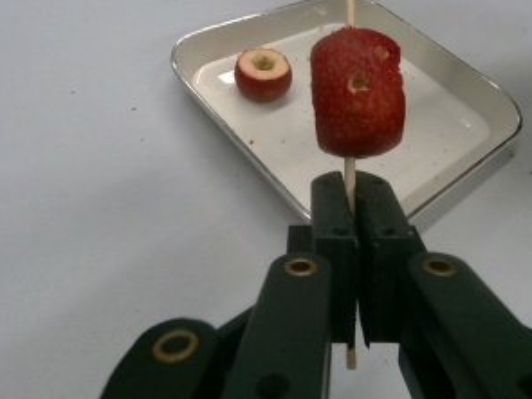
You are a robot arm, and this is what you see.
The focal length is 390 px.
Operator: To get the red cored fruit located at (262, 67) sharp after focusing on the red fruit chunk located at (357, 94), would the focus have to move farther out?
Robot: yes
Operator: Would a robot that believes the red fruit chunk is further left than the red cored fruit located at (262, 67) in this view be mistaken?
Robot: yes
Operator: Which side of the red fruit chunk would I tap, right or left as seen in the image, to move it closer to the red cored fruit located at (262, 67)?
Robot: right
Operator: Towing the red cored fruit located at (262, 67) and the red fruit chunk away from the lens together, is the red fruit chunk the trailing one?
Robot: yes
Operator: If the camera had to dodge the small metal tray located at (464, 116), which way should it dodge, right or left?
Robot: left
